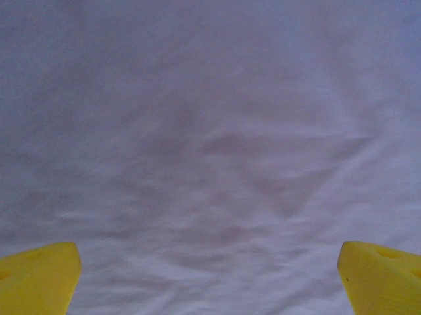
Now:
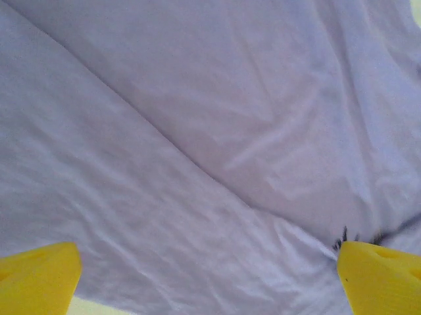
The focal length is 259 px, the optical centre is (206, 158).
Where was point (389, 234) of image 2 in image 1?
out of view
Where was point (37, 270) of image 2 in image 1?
on the gripper
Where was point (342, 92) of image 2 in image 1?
out of view
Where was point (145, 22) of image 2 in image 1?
out of view
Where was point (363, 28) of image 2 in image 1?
out of view
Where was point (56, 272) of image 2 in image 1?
on the gripper
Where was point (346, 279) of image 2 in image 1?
on the gripper
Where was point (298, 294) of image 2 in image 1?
hidden
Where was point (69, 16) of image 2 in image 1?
out of view
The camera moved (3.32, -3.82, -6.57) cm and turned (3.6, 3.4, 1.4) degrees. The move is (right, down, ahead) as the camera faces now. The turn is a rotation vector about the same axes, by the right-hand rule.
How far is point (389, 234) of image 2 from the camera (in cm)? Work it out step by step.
Same point in image 1: out of view, so can't triangulate
Depth by eye ≈ 31.5 cm
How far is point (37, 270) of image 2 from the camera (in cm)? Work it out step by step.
Same point in image 1: it moves with the camera, so can't triangulate
Depth by eye ≈ 7.1 cm
